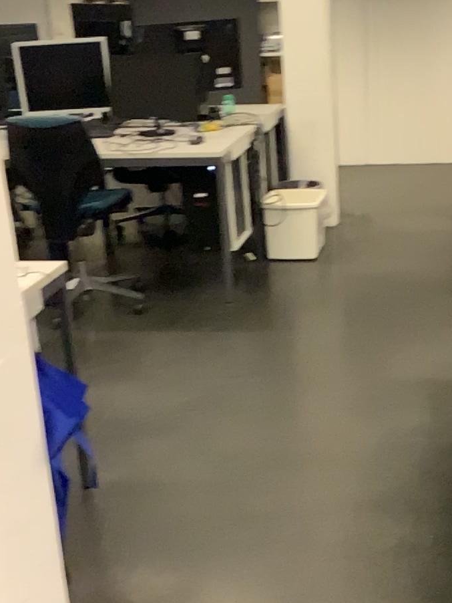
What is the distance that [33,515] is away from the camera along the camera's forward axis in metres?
2.48

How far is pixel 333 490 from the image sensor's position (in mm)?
3221

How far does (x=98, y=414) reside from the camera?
12.8 ft

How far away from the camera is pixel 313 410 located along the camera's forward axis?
3.81 m

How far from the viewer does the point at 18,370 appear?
7.77ft

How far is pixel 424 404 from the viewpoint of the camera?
377cm

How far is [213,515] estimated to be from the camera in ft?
10.3

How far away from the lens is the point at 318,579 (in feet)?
9.02
